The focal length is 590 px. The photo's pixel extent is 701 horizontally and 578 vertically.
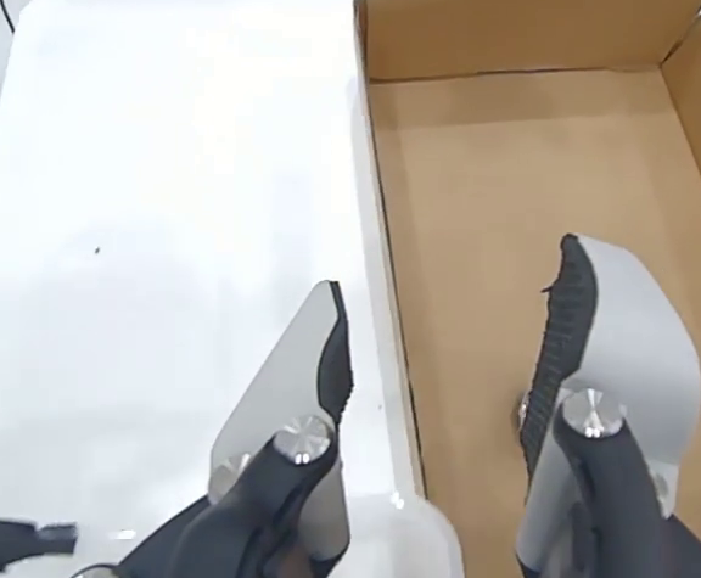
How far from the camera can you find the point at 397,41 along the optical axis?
12.93 inches

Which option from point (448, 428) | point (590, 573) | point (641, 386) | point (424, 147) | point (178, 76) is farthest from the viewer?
point (178, 76)

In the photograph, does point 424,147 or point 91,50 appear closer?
point 424,147

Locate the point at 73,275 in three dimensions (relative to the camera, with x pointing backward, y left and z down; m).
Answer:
(-0.324, 0.146, -0.008)

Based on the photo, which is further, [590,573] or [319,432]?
[319,432]

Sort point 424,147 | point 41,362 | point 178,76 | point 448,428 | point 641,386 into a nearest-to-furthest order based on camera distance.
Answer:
point 641,386 → point 448,428 → point 41,362 → point 424,147 → point 178,76

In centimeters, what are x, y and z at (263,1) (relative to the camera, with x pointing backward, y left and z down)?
(-38.9, 5.9, -19.1)

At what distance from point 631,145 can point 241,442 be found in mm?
323

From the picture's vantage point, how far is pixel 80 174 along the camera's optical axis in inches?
13.65

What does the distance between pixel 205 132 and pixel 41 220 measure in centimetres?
10.0

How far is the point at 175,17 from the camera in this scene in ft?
1.267

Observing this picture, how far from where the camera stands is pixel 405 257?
0.315 meters

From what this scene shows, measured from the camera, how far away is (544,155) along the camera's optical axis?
0.333 metres

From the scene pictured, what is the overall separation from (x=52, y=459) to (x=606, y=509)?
28.3cm

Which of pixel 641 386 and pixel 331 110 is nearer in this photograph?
pixel 641 386

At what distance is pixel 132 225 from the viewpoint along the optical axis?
0.334 metres

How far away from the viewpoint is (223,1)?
1.278 feet

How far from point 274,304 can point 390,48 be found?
0.527 ft

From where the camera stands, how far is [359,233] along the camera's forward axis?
326 mm

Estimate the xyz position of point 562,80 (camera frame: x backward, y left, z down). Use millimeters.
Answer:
(-351, -132, -133)

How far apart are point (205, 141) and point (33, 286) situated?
12.0 centimetres

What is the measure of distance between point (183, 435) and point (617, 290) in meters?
0.240

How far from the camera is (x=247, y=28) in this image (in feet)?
1.250
